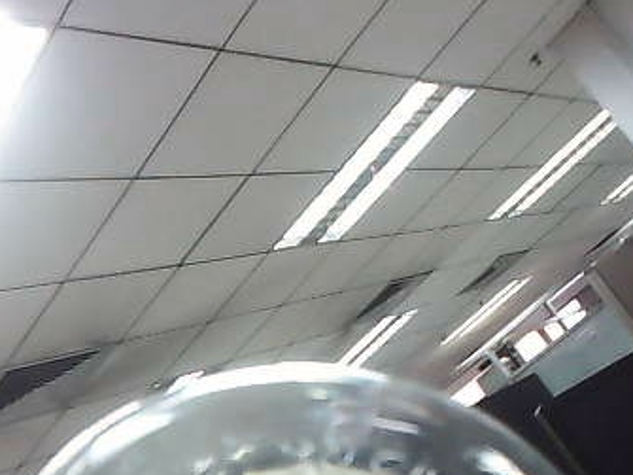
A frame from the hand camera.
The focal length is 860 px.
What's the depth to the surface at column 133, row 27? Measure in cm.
About 225.1 cm
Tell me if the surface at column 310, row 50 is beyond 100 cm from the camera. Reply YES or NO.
YES
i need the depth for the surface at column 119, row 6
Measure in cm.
About 217.3 cm
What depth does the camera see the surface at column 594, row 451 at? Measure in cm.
About 113.1 cm
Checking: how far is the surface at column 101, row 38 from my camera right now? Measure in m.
About 2.212 m
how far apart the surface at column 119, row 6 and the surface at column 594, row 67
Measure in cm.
About 222.6 cm
